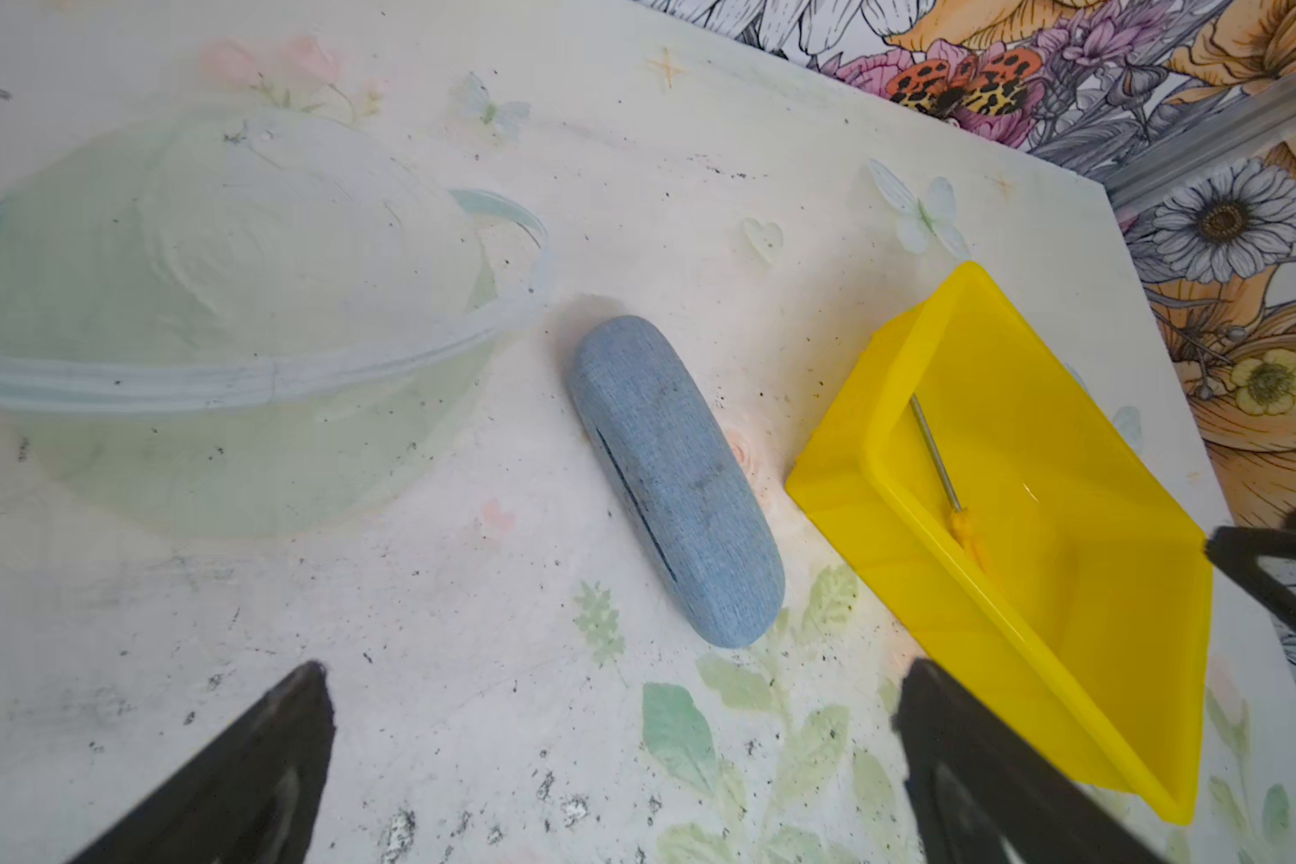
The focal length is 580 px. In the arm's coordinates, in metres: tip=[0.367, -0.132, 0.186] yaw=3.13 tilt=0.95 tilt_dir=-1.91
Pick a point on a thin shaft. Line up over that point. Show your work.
Thin shaft: at (946, 479)
Spot straight below the gripper: (449, 671)
Gap right in the image ≈ 0.317 m
Gap up in the image ≈ 0.103 m
Image right, in the arm's axes = (cos(yaw), sin(yaw)) = (cos(3.13), sin(3.13)) = (-1.000, 0.012)
Image up, in the arm's axes = (-sin(yaw), cos(yaw)) = (-0.012, -1.000)
Move = gap right · image right + gap up · image up = 0.317 · (-1.000, 0.012) + 0.103 · (-0.012, -1.000) = (-0.318, -0.099) m
Goal = tip + move = (0.367, -0.132) + (-0.318, -0.099) = (0.049, -0.231) m
Length of the move = √((-0.318)² + (-0.099)²) = 0.333 m
Lined up before moving (within 0.02 m)? 0.333 ≥ 0.02, so no
